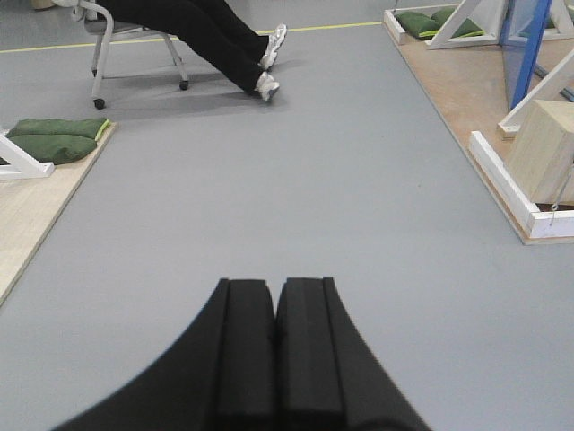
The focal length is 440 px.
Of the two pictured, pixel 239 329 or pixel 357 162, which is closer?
pixel 239 329

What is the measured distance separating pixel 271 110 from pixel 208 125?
32.0 centimetres

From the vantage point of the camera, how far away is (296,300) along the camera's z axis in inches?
4.97

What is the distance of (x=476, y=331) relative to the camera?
109.7 centimetres

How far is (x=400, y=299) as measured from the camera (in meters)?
1.197

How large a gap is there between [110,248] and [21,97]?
1680mm

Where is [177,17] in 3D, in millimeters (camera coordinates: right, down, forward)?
(-470, -845, 2114)

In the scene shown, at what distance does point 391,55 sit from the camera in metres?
2.686

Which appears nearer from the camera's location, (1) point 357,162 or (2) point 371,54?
(1) point 357,162

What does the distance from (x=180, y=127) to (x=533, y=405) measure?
1.757 metres

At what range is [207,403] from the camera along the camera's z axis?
0.085m

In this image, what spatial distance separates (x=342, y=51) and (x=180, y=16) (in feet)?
3.676

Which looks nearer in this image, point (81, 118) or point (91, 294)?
point (91, 294)

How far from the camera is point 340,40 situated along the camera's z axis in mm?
2990

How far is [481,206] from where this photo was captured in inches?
58.36

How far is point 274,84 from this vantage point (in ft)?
7.271

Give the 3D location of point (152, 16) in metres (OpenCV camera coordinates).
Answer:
(-0.587, -0.852, 2.125)

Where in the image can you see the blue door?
[517,39]
